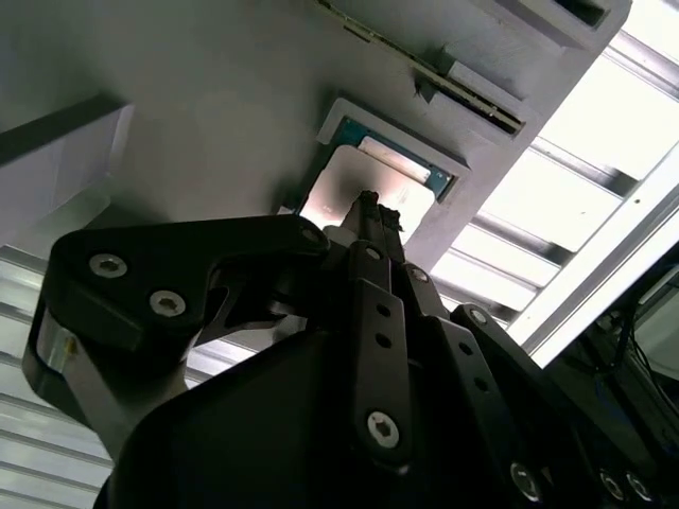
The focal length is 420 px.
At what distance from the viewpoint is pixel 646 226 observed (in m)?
0.187

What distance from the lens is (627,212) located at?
184mm

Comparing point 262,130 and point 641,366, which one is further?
point 641,366

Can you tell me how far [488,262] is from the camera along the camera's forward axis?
0.200 meters

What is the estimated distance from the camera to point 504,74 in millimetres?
149

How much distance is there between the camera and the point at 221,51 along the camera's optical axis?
0.489 ft

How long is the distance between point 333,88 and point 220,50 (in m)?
0.042

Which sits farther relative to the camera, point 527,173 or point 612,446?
point 527,173

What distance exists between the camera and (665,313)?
1.083 metres

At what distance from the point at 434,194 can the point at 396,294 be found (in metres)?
0.056

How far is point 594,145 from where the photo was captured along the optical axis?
0.553 ft

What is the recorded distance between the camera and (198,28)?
145 millimetres

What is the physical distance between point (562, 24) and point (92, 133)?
15.4cm

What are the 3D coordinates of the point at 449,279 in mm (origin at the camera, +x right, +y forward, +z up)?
(55, 206, -13)

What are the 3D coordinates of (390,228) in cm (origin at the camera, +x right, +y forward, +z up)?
(1.9, 15.3, 0.9)

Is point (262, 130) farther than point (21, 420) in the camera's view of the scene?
No

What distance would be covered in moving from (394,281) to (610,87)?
11.5 centimetres

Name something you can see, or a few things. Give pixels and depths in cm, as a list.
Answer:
- cpu [413,197]: 16.0 cm
- tray [213,107]: 16.0 cm
